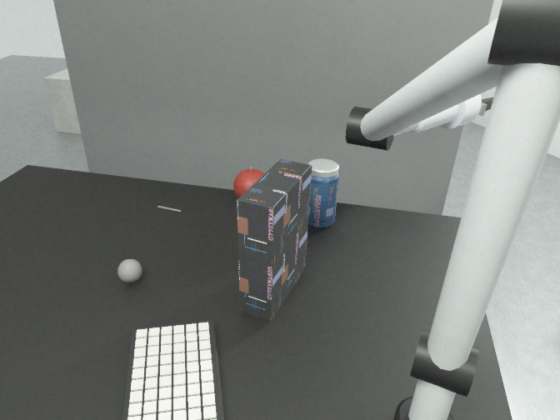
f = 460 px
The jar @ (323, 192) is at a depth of 0.94 meters.
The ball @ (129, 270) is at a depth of 0.79 meters.
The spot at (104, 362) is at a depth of 0.66 meters.
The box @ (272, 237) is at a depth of 0.66 meters.
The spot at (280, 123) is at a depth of 1.31 meters.
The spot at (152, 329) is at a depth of 0.70 meters.
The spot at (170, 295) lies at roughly 0.79 meters from the camera.
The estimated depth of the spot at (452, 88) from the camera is 0.37 meters.
